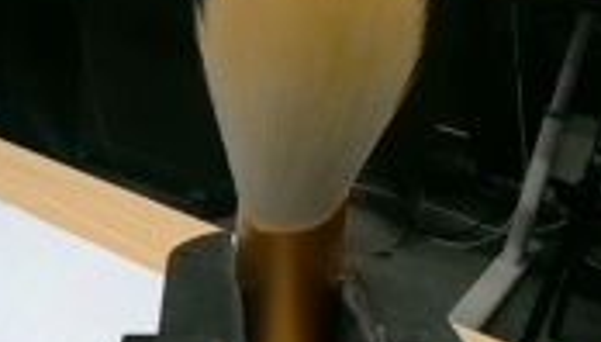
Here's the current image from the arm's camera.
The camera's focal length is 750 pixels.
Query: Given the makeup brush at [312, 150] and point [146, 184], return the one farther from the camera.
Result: Point [146, 184]
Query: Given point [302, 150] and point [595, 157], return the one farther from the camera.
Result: Point [595, 157]
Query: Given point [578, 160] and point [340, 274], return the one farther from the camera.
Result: Point [578, 160]
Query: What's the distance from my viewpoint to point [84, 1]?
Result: 1.61 meters
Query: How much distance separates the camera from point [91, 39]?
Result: 1.65 meters
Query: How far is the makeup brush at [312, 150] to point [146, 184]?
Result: 1.76 meters
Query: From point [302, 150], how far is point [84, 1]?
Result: 1.63 meters
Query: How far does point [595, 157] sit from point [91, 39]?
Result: 1.07 meters
